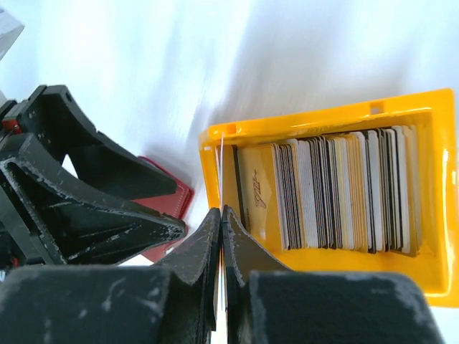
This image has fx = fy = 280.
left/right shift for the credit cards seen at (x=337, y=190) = right: 3 in
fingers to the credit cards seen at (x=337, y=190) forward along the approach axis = 2 in
